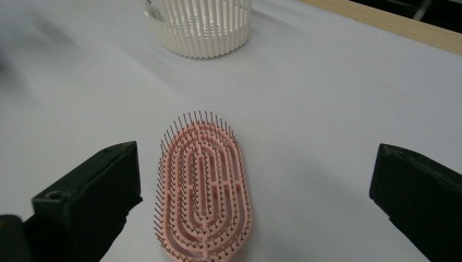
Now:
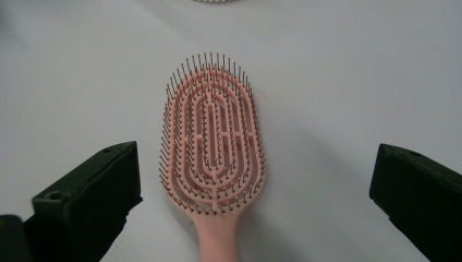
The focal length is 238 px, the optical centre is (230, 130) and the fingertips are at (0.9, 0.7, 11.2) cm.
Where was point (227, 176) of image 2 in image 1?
[216, 225]
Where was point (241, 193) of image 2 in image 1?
[229, 241]
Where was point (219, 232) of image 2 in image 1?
out of view
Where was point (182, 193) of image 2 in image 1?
[175, 243]
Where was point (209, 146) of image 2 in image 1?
[200, 196]
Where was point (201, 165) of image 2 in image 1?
[192, 215]
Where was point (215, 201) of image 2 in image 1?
[205, 250]
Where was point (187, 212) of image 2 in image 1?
[180, 261]
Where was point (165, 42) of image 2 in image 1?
[159, 99]
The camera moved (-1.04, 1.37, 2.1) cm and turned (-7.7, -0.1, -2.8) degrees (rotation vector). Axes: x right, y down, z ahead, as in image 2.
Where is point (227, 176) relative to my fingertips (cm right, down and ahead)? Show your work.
Match in image 1: (216, 225)
Lens distortion: small
Corrected for the turn = (216, 225) rotated by (7.7, 0.1, 2.8) degrees = (213, 189)
Disparity in x = 213 - 227 = -14 px
Pixels from centre = 213 - 230 = -17 px
Depth = (focal length × move right - pixels from centre × move ahead) / disparity = (238 × (-1.04) - (-17) × 2.1) / (-14) = (-247.52 - (-35.7)) / (-14) = -211.82 / (-14) = 15.1 cm
Right of the camera = (x - centre x) × depth / focal length = (227 - 230) × 15.1 / 238 = -0.2 cm
Down from the camera = (y - centre y) × depth / focal length = (176 - 130) × 15.1 / 238 = 2.9 cm
Offset = (right, down, depth) - fingertips = (-0.2, 2.9, 15.1) - (0.9, 0.7, 11.2) = (-1.1, 2.2, 3.9) cm
Would closing now pinch that exact spot? no
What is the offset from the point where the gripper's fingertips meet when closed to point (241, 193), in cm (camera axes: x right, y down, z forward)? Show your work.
Match in image 1: (229, 241)
Lens distortion: small
Corrected for the turn = (229, 241) rotated by (7.7, 0.1, 2.8) degrees = (225, 204)
Disparity in x = 225 - 241 = -16 px
Pixels from centre = 225 - 230 = -5 px
Depth = (focal length × move right - pixels from centre × move ahead) / disparity = (238 × (-1.04) - (-5) × 2.1) / (-16) = (-247.52 - (-10.5)) / (-16) = -237.02 / (-16) = 14.8 cm
Right of the camera = (x - centre x) × depth / focal length = (241 - 230) × 14.8 / 238 = 0.7 cm
Down from the camera = (y - centre y) × depth / focal length = (193 - 130) × 14.8 / 238 = 3.9 cm
Offset = (right, down, depth) - fingertips = (0.7, 3.9, 14.8) - (0.9, 0.7, 11.2) = (-0.2, 3.2, 3.6) cm
Would closing now pinch that exact spot? no
